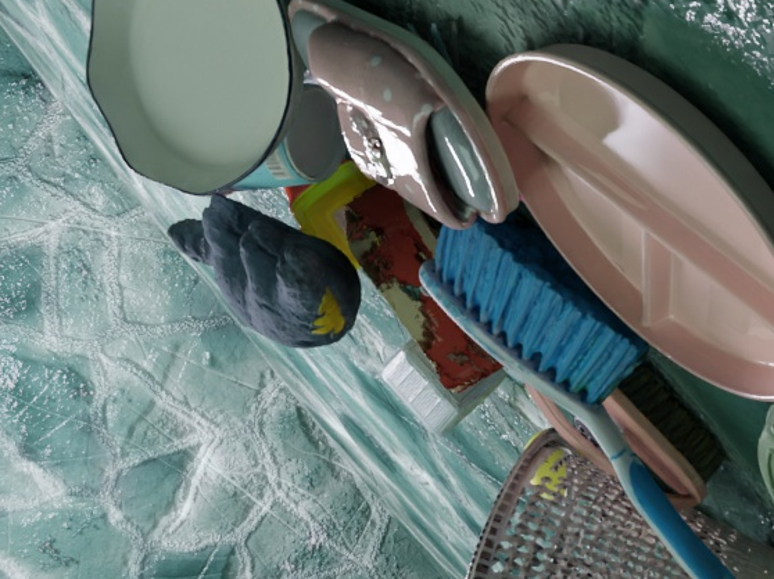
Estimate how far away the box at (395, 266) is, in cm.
100.3
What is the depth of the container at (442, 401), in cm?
116.5
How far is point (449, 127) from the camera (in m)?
0.76
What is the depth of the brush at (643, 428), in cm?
87.5
